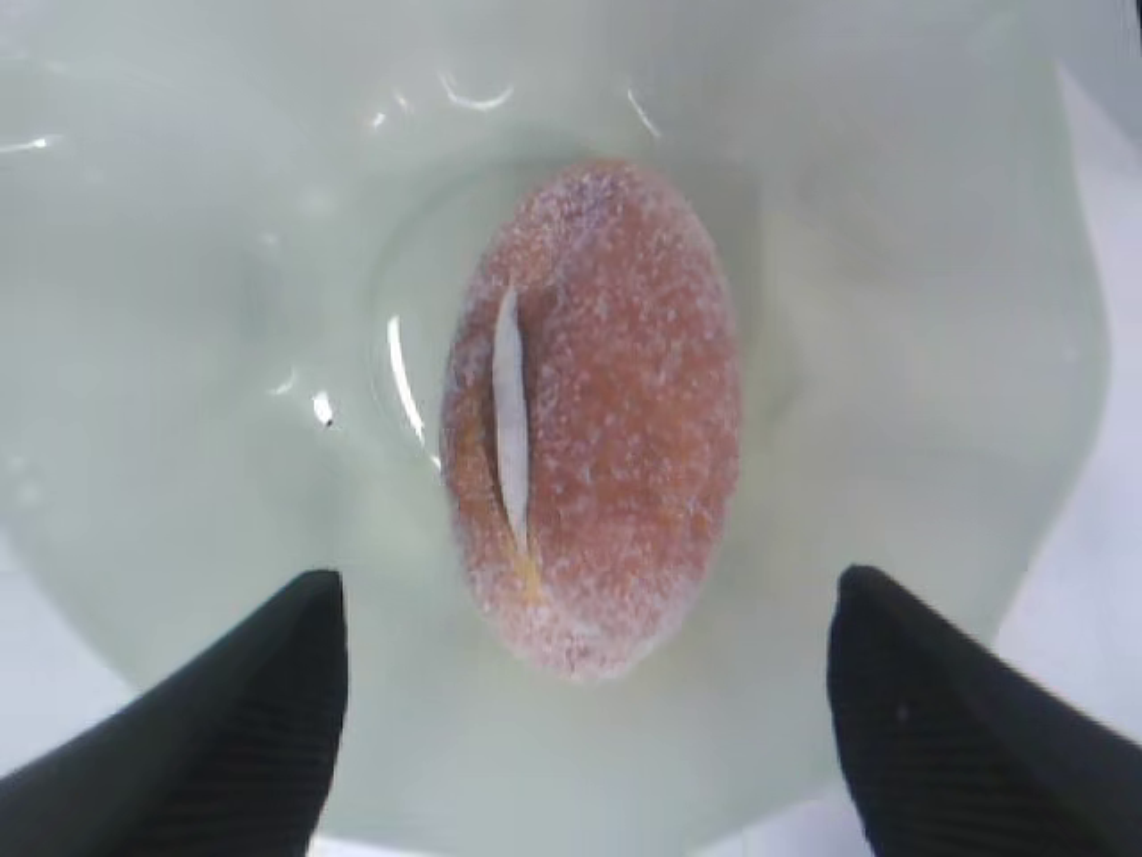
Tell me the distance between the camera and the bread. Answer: about 6.3 inches
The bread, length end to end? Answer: about 4.4 inches
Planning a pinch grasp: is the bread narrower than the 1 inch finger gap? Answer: no
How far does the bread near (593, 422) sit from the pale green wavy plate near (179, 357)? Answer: about 3.8 inches
